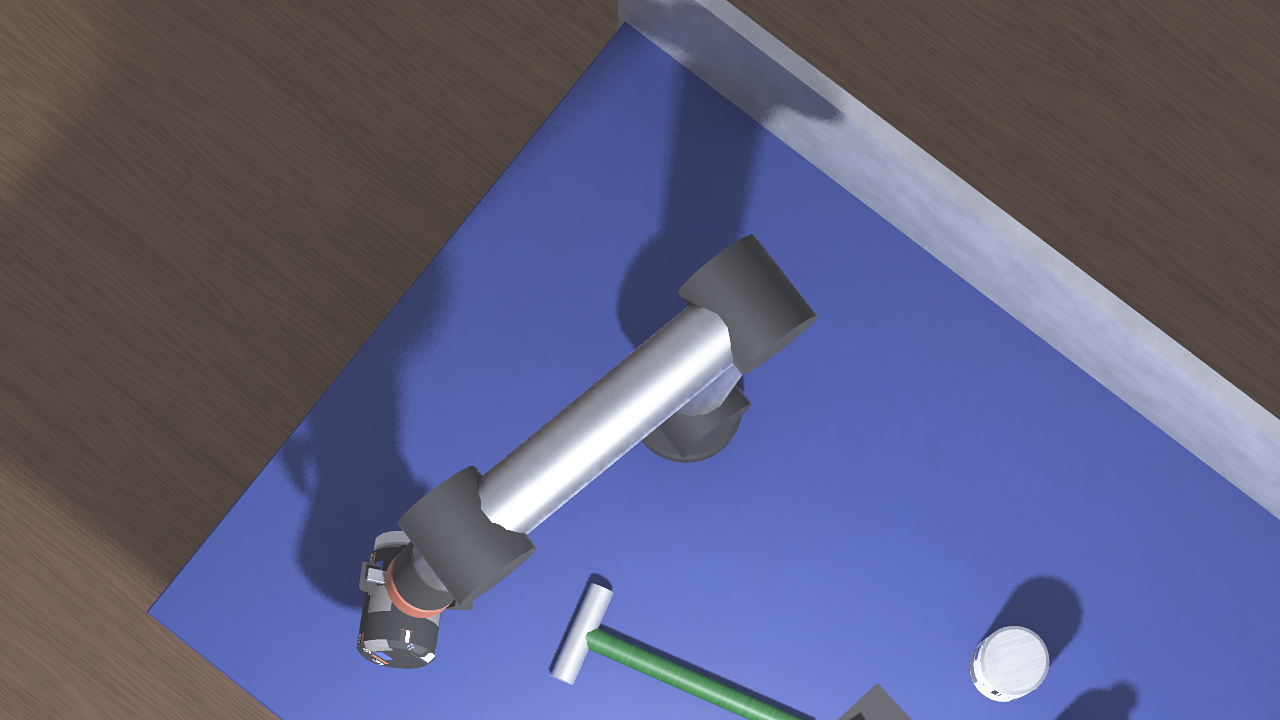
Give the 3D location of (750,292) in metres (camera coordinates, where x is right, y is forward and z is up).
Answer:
(0.108, 3.316, 0.066)

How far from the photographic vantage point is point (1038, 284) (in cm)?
358.9

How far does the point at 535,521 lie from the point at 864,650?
0.54 meters

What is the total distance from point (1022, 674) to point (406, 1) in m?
1.46

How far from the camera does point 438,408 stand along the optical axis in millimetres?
3761

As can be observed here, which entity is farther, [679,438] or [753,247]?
[679,438]

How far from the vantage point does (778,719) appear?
3.68 meters

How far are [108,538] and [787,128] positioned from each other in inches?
47.72

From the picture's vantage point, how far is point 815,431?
3762 millimetres

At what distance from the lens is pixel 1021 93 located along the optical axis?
179.74 inches

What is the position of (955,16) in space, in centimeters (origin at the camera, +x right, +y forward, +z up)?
(42.7, 458.2, 46.5)

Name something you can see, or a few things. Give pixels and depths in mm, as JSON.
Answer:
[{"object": "can", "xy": [1009, 663], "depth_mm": 3611}]

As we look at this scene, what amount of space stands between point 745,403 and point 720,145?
337mm

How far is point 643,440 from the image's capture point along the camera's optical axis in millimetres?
3730

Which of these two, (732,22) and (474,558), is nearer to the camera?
(474,558)

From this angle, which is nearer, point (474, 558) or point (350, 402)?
point (474, 558)

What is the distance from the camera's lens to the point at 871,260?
3.79 metres

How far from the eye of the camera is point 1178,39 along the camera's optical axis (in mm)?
4581
